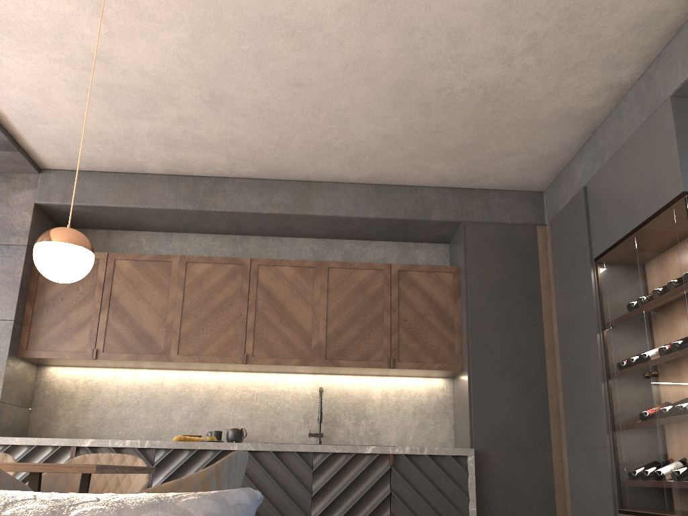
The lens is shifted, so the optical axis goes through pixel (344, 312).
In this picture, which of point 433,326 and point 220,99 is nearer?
point 220,99

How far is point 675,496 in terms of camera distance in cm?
304

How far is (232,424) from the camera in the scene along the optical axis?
188 inches

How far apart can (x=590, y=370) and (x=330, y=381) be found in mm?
2007

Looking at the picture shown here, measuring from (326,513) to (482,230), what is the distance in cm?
248

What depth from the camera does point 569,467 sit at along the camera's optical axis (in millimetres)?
4221

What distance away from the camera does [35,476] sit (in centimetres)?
203

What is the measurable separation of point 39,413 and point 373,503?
273 cm

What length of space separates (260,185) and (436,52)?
1934 millimetres

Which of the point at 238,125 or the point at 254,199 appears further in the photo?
the point at 254,199

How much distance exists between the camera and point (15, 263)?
451cm

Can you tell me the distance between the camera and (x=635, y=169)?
3.51 metres

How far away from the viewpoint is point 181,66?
3496 mm

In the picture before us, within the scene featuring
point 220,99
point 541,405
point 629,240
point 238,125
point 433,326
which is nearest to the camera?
point 629,240

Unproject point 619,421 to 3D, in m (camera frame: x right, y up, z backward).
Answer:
(1.68, -0.67, -3.62)

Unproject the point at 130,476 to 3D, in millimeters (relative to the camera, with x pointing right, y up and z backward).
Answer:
(-1084, -833, -3007)

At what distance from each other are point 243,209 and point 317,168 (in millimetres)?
676

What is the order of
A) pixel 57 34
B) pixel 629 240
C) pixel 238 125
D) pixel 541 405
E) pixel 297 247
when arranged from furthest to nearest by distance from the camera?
pixel 297 247
pixel 541 405
pixel 238 125
pixel 629 240
pixel 57 34

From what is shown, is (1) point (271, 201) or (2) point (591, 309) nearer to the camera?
(2) point (591, 309)

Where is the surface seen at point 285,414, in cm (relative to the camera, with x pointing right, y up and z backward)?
(-47, -83, -481)

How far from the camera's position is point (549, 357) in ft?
14.9

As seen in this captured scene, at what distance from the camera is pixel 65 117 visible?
159 inches

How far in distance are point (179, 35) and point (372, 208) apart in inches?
80.0
